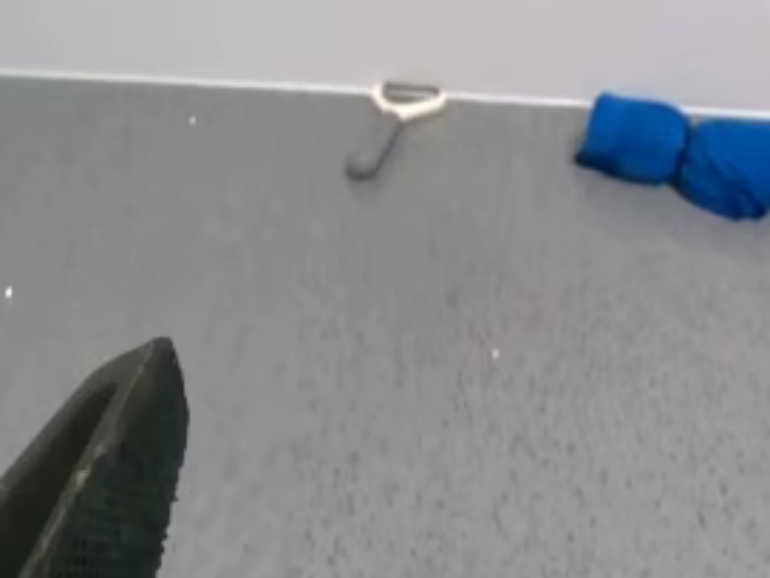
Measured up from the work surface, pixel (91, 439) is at 308mm.
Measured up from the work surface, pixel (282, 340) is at 0mm.
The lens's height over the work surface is 380mm.
